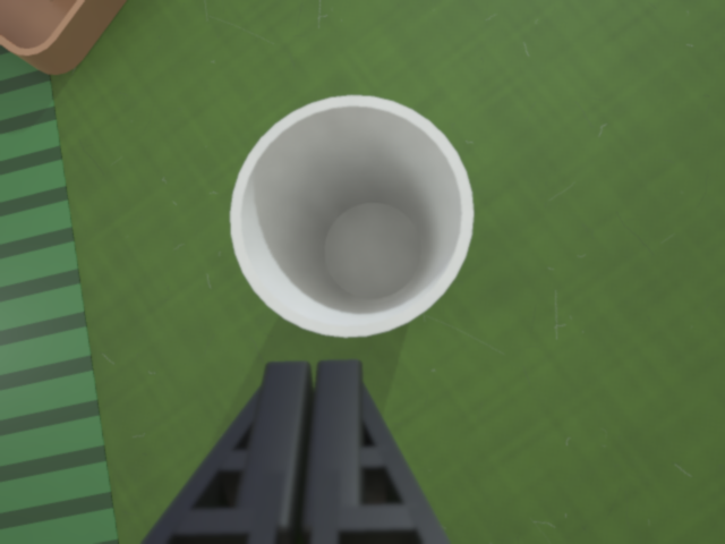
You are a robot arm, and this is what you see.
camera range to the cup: 20.9 cm
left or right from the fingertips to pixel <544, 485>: Right
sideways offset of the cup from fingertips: Right by 0.5 cm
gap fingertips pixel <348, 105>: 8.2 cm
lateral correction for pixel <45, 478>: Left
